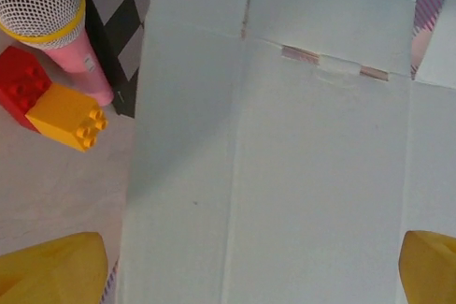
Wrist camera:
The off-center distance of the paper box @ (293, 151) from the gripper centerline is 0.7 inches to the right.
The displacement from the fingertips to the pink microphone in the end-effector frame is 4.7 inches to the left, 1.5 inches up and 5.7 inches forward.
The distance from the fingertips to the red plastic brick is 8.7 inches.
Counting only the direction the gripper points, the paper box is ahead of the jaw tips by 2.2 inches.
